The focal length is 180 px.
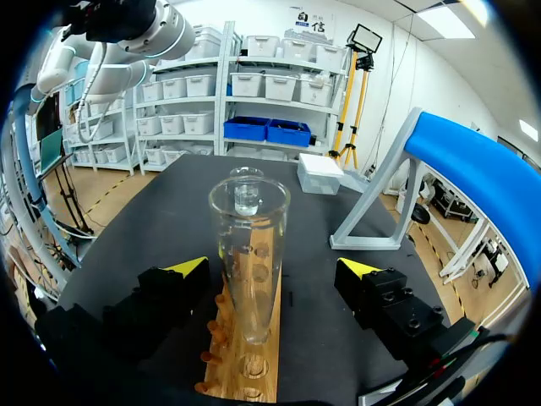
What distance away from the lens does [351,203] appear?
444mm

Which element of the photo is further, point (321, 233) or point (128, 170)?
point (128, 170)

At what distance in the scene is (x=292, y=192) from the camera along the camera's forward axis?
1.514 feet

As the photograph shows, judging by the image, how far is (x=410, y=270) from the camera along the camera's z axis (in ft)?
0.839

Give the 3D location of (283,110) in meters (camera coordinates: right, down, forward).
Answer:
(0.115, -1.072, 2.011)

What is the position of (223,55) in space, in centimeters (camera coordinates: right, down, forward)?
(-47.8, -134.4, 124.0)

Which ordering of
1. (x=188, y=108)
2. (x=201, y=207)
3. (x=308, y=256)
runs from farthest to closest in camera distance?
1. (x=188, y=108)
2. (x=201, y=207)
3. (x=308, y=256)

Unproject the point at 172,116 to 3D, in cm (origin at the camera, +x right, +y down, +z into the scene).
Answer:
(-110.7, -88.8, 157.7)

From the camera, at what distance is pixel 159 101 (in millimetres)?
1468

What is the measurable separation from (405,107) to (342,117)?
1.436 metres

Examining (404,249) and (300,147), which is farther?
(300,147)

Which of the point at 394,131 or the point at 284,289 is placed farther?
the point at 394,131

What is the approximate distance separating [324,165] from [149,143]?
2.569 meters

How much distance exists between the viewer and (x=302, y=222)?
363 mm

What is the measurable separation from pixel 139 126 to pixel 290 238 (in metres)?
2.333

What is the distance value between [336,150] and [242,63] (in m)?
1.370

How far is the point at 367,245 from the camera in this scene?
0.984 ft

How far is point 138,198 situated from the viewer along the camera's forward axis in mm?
355

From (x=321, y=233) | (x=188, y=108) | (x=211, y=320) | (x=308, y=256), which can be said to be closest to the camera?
(x=211, y=320)

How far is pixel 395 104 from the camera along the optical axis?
1.816m

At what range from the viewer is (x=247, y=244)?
72mm

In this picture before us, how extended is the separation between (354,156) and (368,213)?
5.564ft

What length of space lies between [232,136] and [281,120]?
719mm
